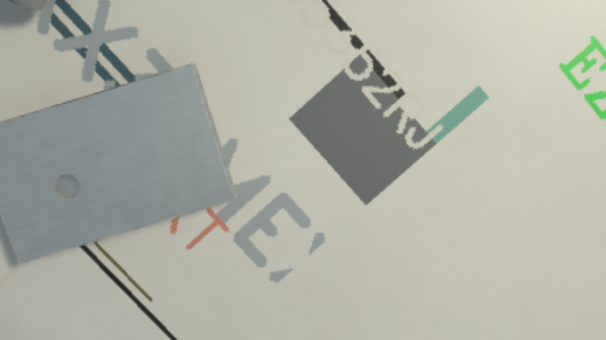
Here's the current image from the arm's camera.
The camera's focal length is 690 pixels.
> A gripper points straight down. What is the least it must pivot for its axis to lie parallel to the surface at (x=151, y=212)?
90°
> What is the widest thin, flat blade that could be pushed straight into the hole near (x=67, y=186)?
0.7 cm
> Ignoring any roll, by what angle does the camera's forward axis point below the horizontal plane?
84°
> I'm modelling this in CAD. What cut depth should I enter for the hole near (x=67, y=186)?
0.3 cm
